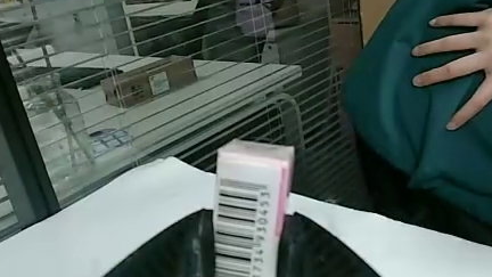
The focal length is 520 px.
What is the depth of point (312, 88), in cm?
110.8
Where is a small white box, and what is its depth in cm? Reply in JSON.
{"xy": [245, 251], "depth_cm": 13.0}
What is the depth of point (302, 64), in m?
1.069
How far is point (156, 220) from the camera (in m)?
0.628
